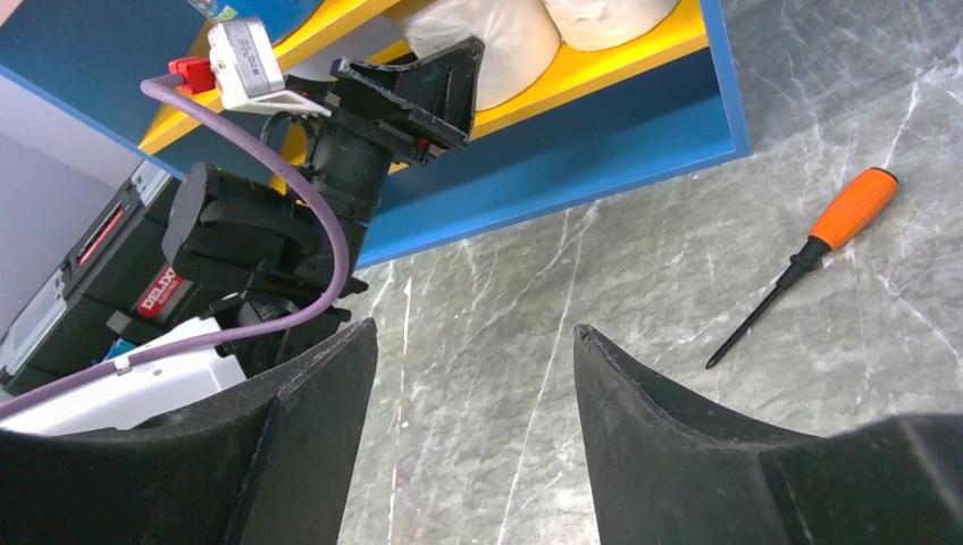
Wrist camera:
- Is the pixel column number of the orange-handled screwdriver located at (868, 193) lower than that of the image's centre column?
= no
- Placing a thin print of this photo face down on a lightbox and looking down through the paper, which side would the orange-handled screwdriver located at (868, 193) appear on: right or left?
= left
